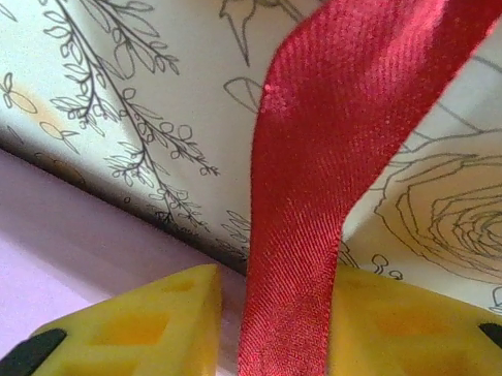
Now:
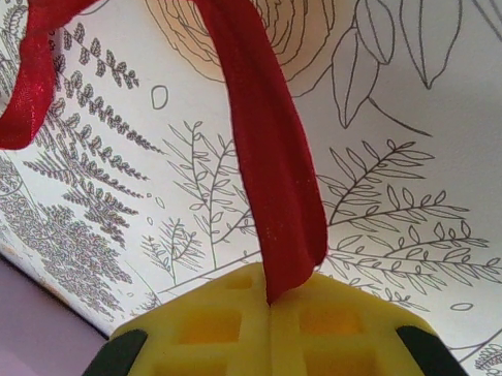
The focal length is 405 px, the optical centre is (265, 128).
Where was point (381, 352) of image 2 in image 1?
on the gripper
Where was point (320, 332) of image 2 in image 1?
on the gripper
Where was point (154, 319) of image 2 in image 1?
on the gripper
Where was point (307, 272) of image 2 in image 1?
on the gripper
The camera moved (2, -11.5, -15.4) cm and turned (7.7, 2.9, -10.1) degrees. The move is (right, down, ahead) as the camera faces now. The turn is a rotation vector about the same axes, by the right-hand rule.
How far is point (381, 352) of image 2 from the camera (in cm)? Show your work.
In image 1: it moves with the camera, so can't triangulate
Depth ≈ 5.7 cm
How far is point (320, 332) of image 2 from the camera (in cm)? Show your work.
In image 1: it moves with the camera, so can't triangulate
Depth ≈ 7.3 cm
